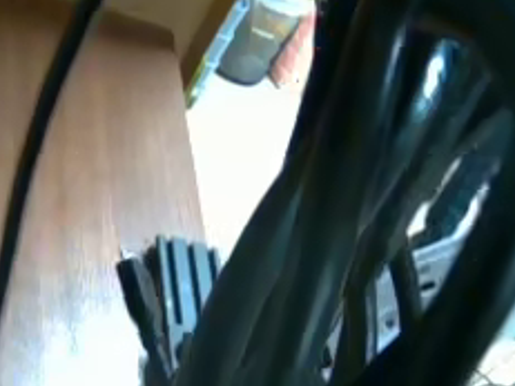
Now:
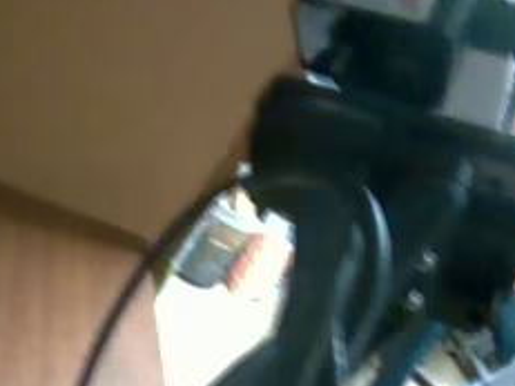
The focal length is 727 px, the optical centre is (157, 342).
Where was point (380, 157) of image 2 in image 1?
moved
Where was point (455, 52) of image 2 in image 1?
out of view
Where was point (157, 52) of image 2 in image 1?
out of view
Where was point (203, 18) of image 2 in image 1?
out of view
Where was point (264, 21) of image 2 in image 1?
out of view
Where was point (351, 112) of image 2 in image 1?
moved
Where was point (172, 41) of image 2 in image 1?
out of view
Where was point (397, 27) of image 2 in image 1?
out of view
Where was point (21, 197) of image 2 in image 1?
out of view
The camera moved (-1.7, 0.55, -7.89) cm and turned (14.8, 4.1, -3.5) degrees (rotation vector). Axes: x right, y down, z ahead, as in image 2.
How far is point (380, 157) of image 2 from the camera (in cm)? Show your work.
Same point in image 1: it moved, so can't triangulate
Depth ≈ 22.2 cm
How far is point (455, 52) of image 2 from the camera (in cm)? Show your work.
Same point in image 1: out of view, so can't triangulate
Depth ≈ 19.0 cm
